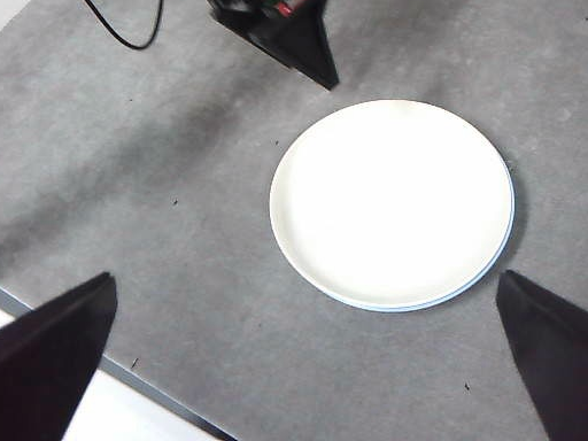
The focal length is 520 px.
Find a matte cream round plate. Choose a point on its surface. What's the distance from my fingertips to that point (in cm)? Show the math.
Where the fingertips would meet: at (310, 288), depth ≈ 12.3 cm
Matte cream round plate: at (393, 194), depth ≈ 46.6 cm
Forward = object depth - fingertip depth = 46.6 - 12.3 = 34.3 cm
Right of the fingertips ≈ 7.7 cm
Down from the fingertips ≈ -0.2 cm
Total distance = √(forward² + right² + down²) = √(34.3² + 7.7² + (-0.2)²) = 35.2 cm
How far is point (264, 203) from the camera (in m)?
0.502
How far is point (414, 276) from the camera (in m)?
0.420
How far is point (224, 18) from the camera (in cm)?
40.6
